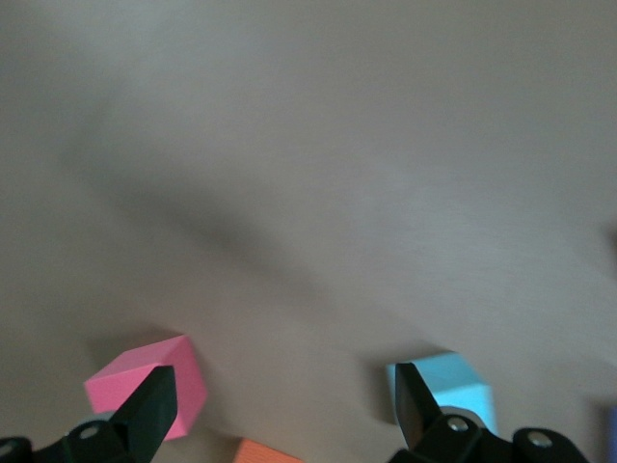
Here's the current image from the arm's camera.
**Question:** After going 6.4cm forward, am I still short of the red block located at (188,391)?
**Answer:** Yes

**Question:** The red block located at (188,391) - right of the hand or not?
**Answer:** No

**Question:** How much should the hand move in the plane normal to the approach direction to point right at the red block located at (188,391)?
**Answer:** 8.8cm to the left; 8.6cm down

